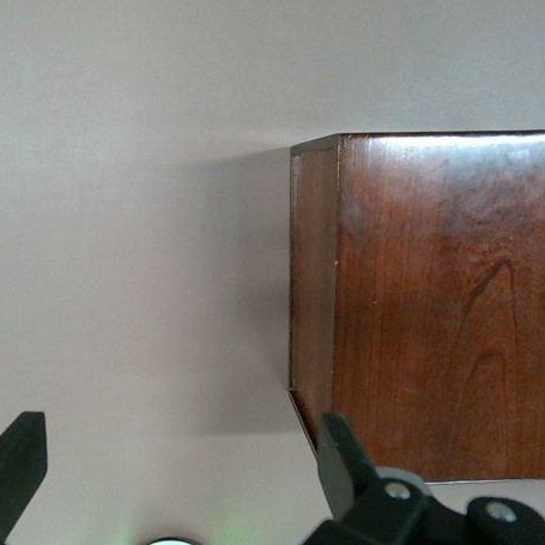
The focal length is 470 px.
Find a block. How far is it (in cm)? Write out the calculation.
Location: (440, 246)
Endpoints: (440, 134), (440, 479)
Apparent span = 479 − 134 = 345 px
Real span ≈ 33.4 cm
Depth = focal length × real span ÷ apparent span = 470 × 33.4 ÷ 345 = 45.5 cm
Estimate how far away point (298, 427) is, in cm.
67.9
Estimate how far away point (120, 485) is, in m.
0.690
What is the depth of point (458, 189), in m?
0.407
